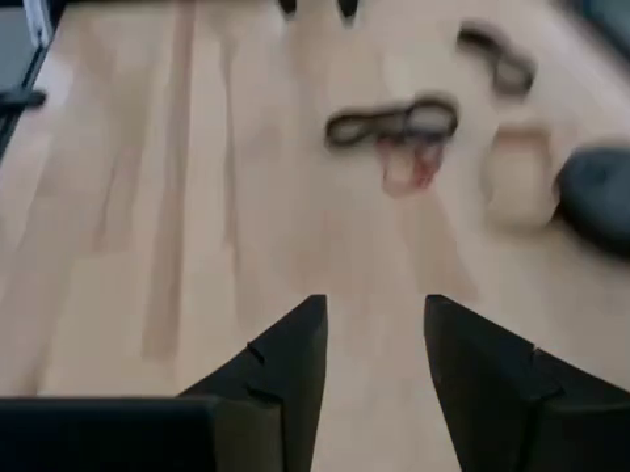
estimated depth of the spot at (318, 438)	272 millimeters
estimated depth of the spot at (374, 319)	321 millimeters
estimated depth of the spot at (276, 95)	489 millimeters
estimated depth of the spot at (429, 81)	499 millimeters
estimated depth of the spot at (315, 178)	409 millimeters
